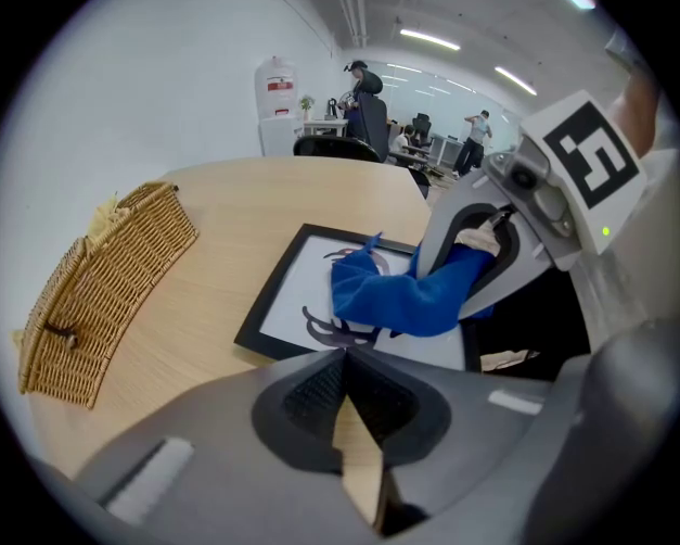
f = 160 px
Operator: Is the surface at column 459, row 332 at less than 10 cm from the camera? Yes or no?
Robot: No
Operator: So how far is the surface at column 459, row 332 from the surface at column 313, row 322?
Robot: Just about 136 mm.
